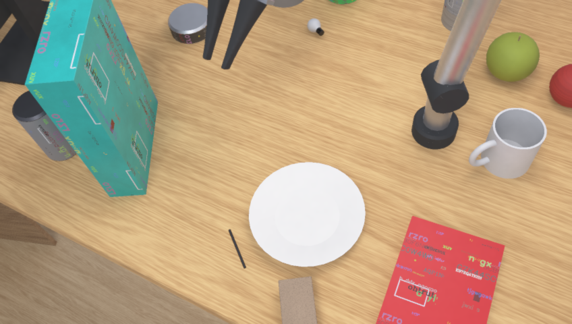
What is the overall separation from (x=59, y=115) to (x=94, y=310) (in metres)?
1.06

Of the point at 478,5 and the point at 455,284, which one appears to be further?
the point at 455,284

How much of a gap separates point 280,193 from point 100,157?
276 millimetres

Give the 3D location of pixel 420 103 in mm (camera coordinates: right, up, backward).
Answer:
(232, 101, -934)

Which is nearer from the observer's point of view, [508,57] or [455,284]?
[455,284]

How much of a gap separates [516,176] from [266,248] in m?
0.40

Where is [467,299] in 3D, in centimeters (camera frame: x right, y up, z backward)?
(24.5, -18.5, -73.0)

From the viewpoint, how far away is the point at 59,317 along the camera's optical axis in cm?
159.4

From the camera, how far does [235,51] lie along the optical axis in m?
0.68

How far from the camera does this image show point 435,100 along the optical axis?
778mm

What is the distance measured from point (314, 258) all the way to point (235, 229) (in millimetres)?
135

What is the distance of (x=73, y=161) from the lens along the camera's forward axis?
935mm

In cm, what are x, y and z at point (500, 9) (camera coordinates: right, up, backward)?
(41.1, 29.1, -103.6)

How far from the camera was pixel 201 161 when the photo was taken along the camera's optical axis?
911 mm

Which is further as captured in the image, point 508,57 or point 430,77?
point 508,57

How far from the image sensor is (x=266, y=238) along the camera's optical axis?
2.655ft

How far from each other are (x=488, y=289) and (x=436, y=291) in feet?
0.23

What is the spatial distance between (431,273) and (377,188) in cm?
16.2

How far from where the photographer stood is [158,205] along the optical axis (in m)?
0.87

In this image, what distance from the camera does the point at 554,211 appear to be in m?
0.81

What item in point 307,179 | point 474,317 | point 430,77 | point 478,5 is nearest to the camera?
point 478,5

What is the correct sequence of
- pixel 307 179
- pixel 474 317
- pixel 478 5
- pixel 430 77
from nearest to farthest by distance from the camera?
pixel 478 5
pixel 474 317
pixel 430 77
pixel 307 179

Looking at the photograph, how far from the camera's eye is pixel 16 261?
170.5 cm
